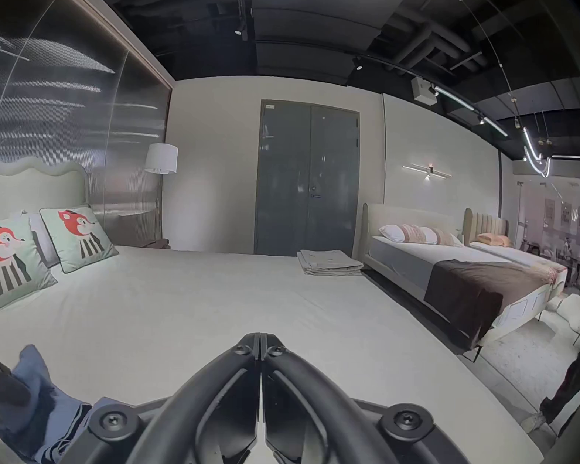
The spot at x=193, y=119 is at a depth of 2.522 m.
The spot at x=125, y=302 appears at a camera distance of 0.510 m.
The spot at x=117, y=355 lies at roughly 0.288 m from the camera.
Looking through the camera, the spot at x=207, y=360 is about 0.359 m away.
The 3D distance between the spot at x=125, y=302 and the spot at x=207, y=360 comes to 0.396 m.
